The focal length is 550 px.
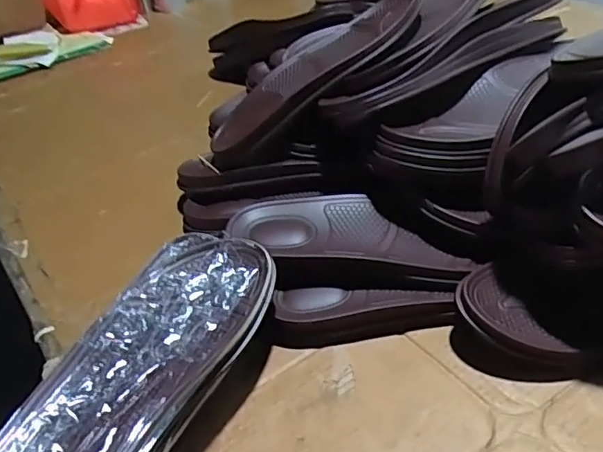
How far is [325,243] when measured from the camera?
47.5 centimetres

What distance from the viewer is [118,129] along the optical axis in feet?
2.633

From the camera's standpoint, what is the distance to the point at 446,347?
41.8cm

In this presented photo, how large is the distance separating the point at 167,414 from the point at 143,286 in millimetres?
126

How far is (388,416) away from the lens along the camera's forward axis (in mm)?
375

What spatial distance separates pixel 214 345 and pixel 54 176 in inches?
16.91

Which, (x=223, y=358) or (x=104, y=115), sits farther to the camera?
(x=104, y=115)

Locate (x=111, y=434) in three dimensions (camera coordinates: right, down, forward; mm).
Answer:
(-107, 118, 304)

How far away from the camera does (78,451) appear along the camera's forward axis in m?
0.300

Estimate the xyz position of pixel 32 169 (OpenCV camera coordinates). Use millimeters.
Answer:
(-345, -69, 729)

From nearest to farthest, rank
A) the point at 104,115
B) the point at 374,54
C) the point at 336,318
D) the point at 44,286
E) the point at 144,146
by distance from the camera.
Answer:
the point at 336,318
the point at 44,286
the point at 374,54
the point at 144,146
the point at 104,115

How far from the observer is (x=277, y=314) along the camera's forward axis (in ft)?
1.423

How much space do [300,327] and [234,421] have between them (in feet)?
0.295

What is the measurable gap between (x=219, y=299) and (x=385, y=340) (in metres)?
0.136

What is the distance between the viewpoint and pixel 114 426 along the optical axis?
30.9cm

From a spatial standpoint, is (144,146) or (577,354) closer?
(577,354)

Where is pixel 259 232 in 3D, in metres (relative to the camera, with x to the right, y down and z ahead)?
(-0.036, 0.008, 0.484)

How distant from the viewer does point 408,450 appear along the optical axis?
353 mm

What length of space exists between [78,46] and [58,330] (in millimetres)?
782

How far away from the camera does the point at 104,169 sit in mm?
695

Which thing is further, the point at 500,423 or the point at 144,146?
the point at 144,146

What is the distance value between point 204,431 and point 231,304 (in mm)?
91

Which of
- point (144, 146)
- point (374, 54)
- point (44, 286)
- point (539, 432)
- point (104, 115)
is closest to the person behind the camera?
point (539, 432)
